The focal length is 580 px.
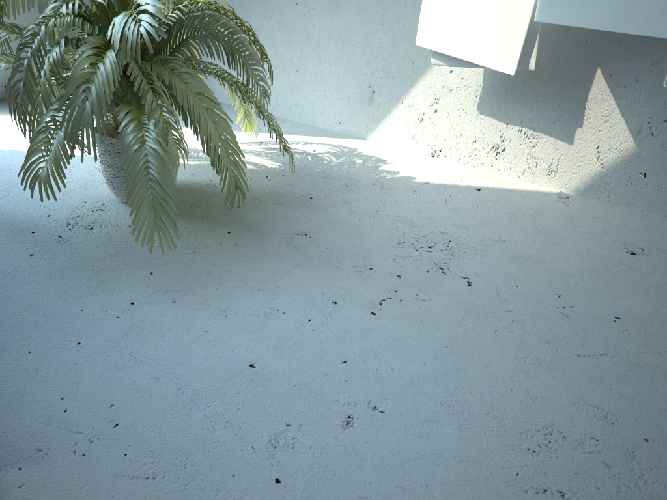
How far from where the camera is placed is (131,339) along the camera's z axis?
152 cm

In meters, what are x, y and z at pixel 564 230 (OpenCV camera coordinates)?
(0.83, -0.07, 2.06)

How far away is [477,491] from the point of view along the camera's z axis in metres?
1.16

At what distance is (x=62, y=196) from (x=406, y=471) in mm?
1687

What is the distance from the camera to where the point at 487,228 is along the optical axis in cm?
206

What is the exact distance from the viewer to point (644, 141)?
209 centimetres

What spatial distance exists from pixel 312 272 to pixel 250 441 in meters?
0.66

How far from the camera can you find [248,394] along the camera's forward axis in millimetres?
1366

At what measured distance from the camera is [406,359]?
148 centimetres

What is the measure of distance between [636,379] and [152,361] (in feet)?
3.97

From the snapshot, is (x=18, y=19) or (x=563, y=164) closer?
(x=563, y=164)

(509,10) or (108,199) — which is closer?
(509,10)

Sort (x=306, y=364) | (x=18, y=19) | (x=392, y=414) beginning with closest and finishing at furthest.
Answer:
1. (x=392, y=414)
2. (x=306, y=364)
3. (x=18, y=19)

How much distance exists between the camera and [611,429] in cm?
130

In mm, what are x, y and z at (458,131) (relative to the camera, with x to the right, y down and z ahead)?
(535, -510, 2478)

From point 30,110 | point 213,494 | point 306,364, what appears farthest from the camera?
point 30,110

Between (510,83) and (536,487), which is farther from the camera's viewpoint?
(510,83)

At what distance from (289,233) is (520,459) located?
3.54 ft

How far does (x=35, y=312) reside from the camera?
1.61 meters

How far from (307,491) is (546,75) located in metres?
1.75

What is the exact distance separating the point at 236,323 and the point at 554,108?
148cm

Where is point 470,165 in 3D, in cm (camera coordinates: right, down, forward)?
(60, -37, 252)

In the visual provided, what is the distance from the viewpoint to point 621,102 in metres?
2.07
